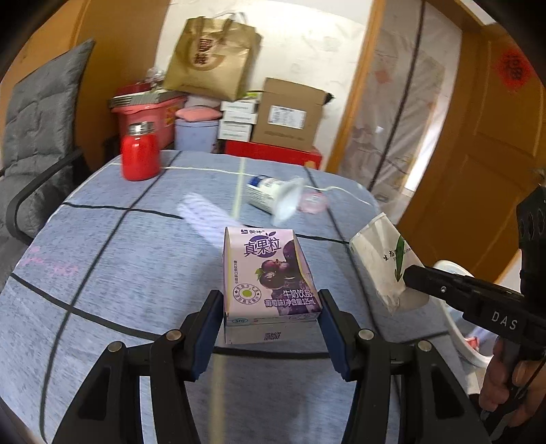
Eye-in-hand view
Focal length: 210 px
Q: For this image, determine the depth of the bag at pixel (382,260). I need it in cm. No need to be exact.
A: about 17 cm
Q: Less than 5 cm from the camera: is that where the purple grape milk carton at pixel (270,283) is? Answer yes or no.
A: no
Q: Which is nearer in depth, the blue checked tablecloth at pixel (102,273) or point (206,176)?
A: the blue checked tablecloth at pixel (102,273)
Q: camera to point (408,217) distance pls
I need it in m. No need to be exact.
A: about 1.36 m
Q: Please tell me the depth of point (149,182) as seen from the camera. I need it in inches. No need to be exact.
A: about 13 in
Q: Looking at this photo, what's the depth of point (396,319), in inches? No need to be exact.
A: about 8 in
